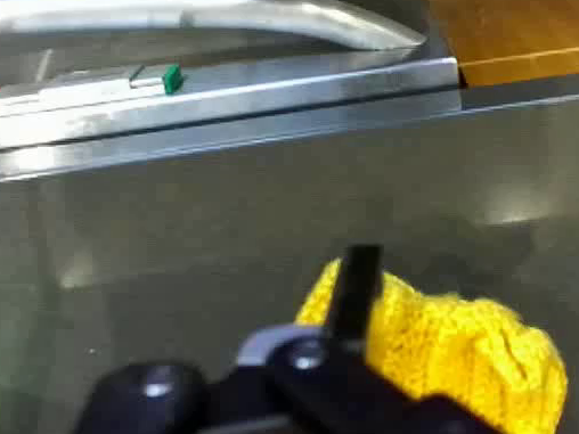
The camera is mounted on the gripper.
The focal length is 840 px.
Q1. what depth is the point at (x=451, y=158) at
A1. Around 41.5 cm.

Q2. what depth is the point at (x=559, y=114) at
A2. Around 40.1 cm.

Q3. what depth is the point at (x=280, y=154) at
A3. Around 42.3 cm.

